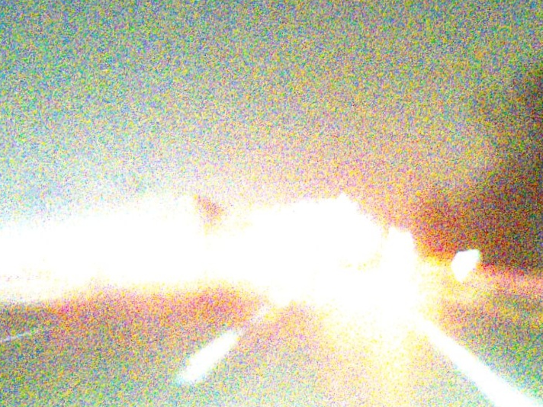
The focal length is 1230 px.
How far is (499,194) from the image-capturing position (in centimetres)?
3745

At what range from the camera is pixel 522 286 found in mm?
37196

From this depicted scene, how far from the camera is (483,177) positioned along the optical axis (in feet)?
123

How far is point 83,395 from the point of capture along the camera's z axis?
1331 cm

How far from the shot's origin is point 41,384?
47.4 feet

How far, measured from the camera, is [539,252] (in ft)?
122

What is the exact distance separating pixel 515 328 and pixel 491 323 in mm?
762

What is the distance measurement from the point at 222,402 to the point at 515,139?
26.2 meters

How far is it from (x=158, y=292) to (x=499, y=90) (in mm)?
20976

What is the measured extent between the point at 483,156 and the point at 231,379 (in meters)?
24.3

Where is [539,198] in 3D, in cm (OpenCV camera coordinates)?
(819, -15, 3724)

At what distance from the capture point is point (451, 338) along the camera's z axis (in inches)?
871

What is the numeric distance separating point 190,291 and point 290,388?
130 ft

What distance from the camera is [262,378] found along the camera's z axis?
14961 millimetres

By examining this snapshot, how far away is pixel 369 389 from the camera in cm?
1398

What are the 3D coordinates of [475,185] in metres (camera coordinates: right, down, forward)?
(6.27, -0.53, 37.57)

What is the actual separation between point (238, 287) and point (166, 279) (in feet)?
14.0

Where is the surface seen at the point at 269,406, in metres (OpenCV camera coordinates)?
(-0.02, 1.96, 12.45)

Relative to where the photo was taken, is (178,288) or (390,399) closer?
(390,399)
